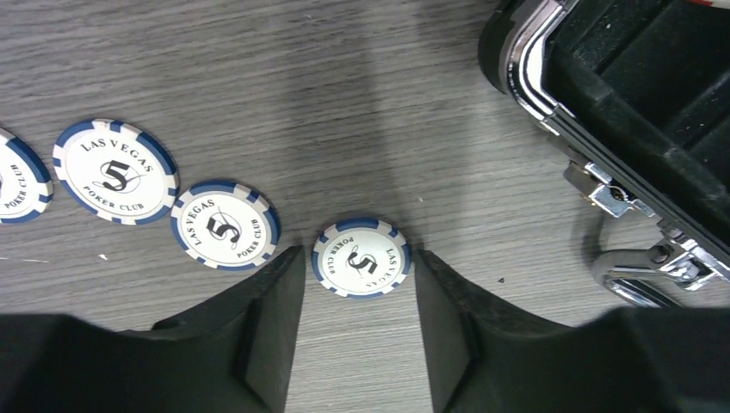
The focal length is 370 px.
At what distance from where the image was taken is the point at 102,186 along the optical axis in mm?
129

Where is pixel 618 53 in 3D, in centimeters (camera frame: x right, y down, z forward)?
(7.2, -4.3, 10.4)

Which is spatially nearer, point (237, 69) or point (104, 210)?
point (237, 69)

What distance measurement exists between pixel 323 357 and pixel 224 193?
10.1 cm

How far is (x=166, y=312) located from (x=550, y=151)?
0.172 metres

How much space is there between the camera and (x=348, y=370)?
0.629 feet

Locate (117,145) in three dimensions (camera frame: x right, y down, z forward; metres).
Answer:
(-0.082, -0.020, 0.122)

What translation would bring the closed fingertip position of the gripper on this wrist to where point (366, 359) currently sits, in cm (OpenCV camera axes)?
(0.4, 5.8, 3.8)

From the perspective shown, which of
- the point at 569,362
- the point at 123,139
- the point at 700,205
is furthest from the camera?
the point at 123,139

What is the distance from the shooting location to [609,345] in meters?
0.035

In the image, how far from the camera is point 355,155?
5.05 inches

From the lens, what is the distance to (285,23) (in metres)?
0.106

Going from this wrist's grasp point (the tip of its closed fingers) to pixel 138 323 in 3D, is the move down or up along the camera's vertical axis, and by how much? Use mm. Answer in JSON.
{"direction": "down", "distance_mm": 35}

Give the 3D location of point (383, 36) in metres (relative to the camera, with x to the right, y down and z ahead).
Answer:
(0.005, -0.050, 0.109)

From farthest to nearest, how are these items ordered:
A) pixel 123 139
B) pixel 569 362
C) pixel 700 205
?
pixel 123 139, pixel 700 205, pixel 569 362

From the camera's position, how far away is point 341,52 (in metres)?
0.111

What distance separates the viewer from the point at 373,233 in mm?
142

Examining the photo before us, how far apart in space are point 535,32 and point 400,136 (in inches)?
2.17

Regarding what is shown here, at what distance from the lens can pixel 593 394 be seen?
38 mm

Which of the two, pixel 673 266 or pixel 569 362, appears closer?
pixel 569 362

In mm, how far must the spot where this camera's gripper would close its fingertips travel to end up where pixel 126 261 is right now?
95

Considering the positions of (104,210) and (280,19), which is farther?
(104,210)

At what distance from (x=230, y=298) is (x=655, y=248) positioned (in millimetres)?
130

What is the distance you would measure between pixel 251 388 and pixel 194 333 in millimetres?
24

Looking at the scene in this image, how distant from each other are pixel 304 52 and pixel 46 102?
84mm

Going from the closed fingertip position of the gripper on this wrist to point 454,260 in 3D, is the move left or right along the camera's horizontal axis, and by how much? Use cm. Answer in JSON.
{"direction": "right", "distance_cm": 4.0}

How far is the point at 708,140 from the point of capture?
0.117m
